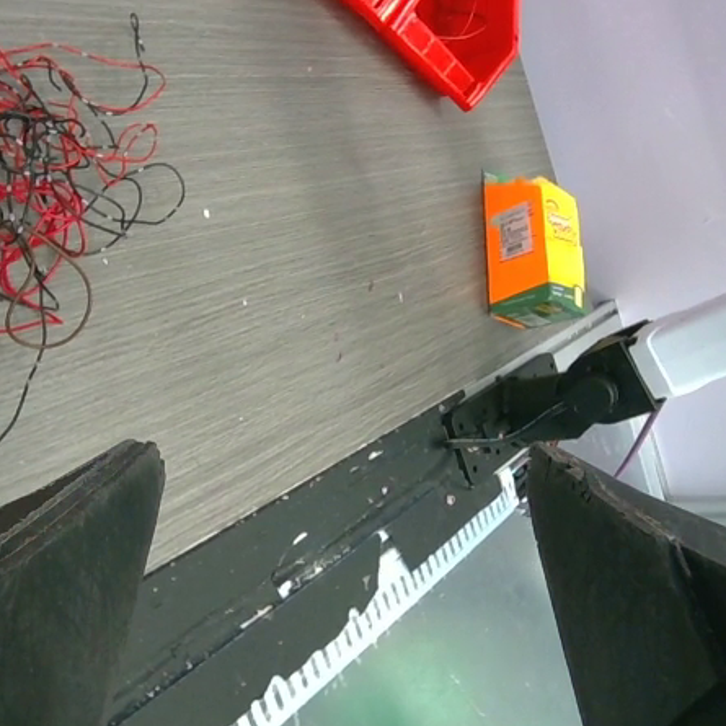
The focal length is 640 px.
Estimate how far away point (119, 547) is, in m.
0.122
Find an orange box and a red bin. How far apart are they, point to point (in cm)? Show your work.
Orange box: pixel (535, 256), depth ≈ 59.5 cm
Red bin: pixel (477, 36), depth ≈ 61.5 cm
Offset in the image plane ≈ 22.4 cm
Depth offset = 61.5 − 59.5 = 2.0 cm
Distance = √(offset in the image plane² + depth offset²) = √(22.4² + 2.0²) = 22.5 cm
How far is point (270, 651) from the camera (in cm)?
39.8
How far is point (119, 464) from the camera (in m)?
0.127
